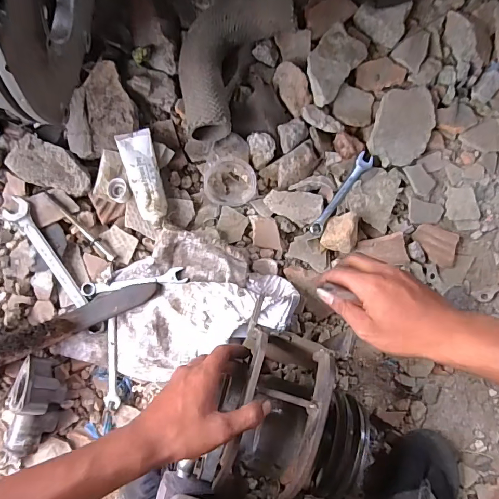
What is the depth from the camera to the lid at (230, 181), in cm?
53.8
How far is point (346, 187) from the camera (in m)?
0.543
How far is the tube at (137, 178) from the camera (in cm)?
51.6
